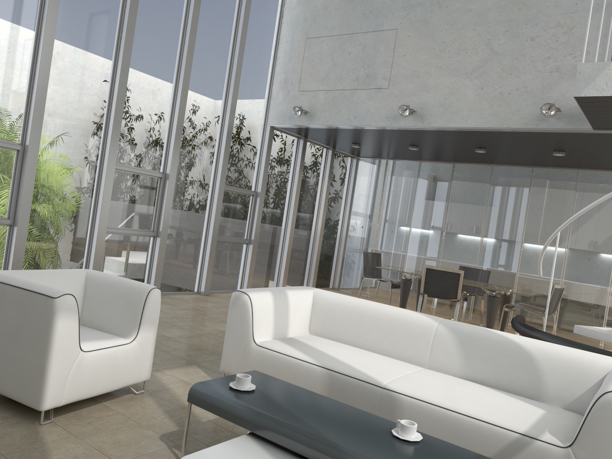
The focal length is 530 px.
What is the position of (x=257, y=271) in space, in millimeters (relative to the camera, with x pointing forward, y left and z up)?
(8725, 802, -694)

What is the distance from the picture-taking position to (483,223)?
29.8 feet

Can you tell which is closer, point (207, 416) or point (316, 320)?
point (207, 416)

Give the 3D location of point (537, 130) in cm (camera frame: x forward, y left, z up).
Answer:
(608, -265, 113)

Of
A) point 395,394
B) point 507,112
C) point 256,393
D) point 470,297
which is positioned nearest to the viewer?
point 256,393

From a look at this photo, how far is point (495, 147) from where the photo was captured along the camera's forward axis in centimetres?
754

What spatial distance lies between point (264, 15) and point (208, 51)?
1357 mm

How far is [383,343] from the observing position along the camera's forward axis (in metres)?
3.87

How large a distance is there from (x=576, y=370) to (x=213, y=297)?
532 centimetres

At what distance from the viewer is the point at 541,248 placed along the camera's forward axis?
8.49m

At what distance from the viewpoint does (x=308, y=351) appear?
11.9 feet

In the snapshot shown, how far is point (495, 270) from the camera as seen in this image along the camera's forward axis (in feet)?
29.2

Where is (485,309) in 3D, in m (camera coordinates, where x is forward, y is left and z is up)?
(8.94, -3.03, -1.35)

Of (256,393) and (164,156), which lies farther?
(164,156)

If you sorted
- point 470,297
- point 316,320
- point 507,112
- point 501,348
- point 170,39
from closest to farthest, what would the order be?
point 501,348, point 316,320, point 507,112, point 170,39, point 470,297

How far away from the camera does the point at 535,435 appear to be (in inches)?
104

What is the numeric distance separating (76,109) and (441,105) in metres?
4.35

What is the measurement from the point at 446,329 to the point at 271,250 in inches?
218

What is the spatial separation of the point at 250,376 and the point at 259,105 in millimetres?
6239

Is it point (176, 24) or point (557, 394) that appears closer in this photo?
point (557, 394)

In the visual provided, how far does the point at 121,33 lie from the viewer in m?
6.17

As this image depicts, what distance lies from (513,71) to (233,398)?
5.39 metres

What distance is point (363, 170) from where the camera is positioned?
10.5m
